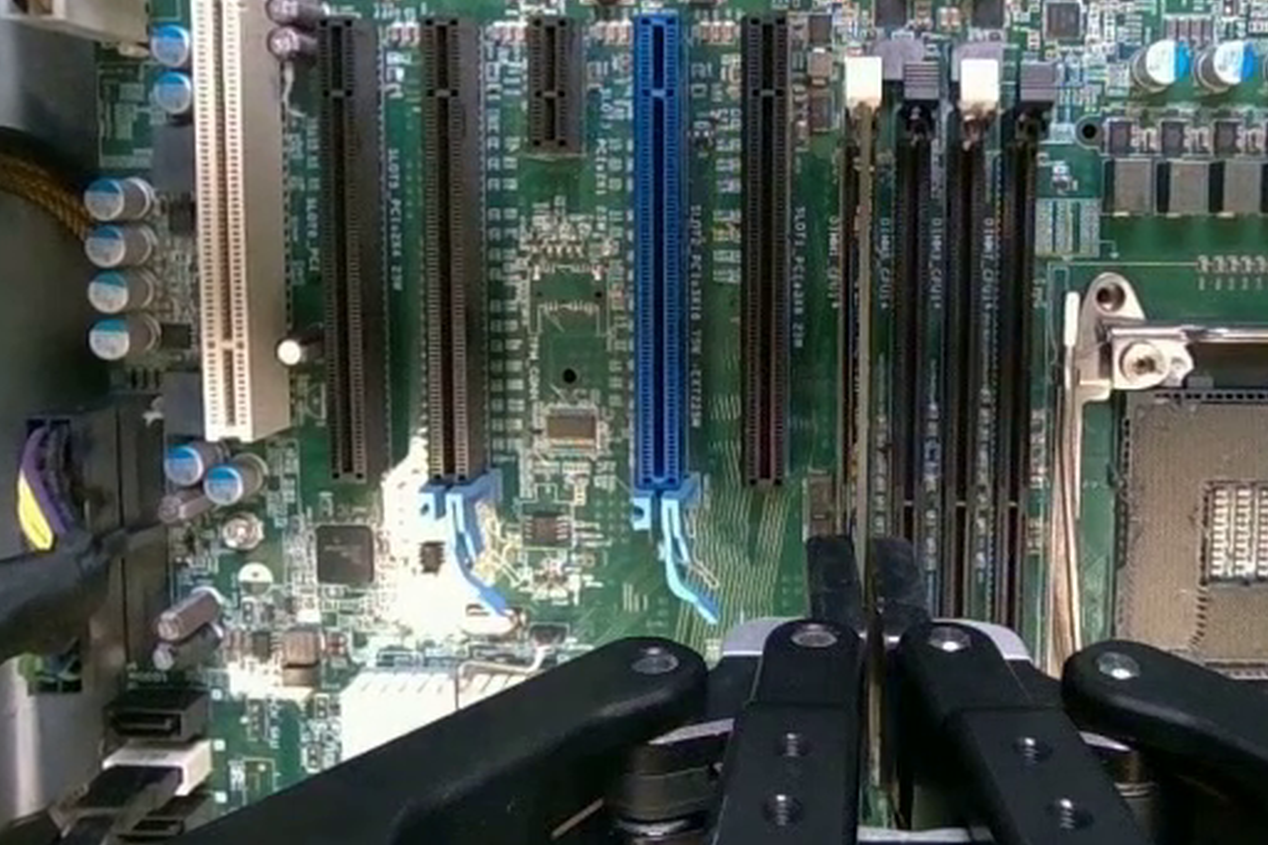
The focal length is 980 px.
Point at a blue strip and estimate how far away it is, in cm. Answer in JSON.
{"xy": [660, 256], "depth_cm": 18.9}
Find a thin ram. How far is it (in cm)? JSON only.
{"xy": [858, 315], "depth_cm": 18.7}
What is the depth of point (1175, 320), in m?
0.189
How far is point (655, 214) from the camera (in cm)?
18.7
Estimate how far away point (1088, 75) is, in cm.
18.8
